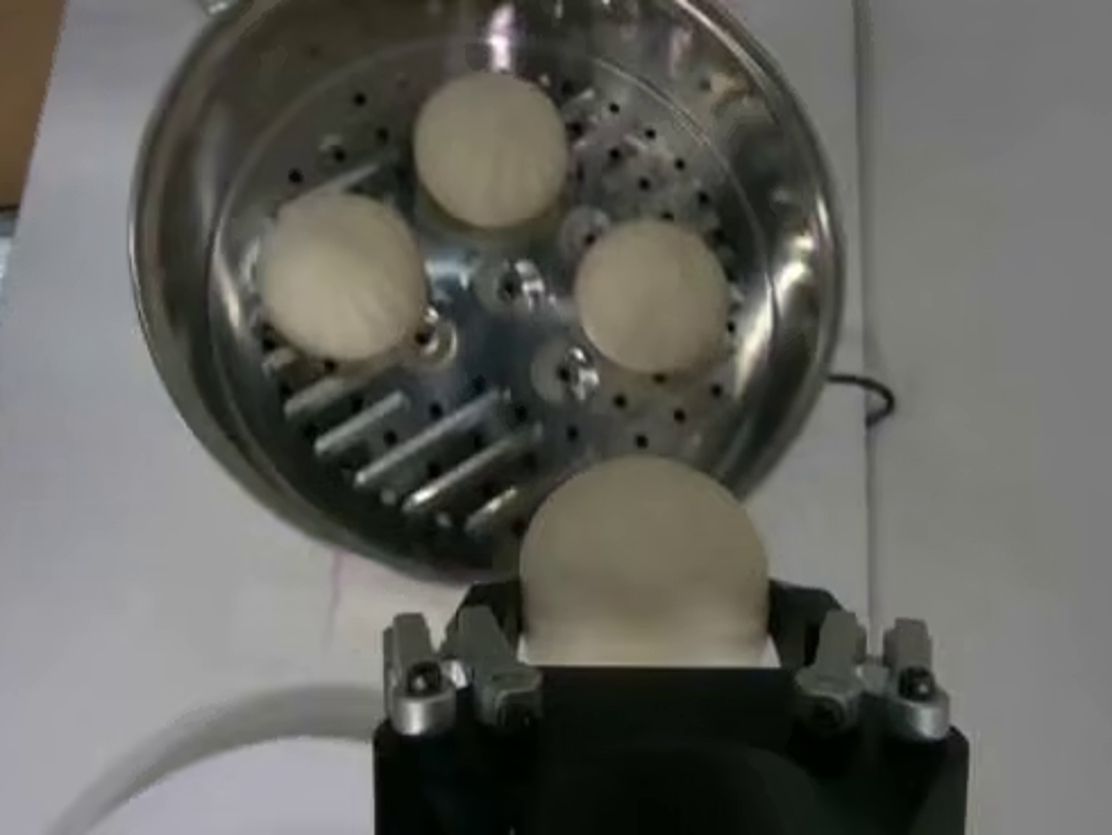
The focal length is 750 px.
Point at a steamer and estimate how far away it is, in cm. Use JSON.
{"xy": [781, 169], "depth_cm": 35.1}
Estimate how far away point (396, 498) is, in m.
0.35
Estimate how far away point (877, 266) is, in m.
0.60
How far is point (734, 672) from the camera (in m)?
0.17
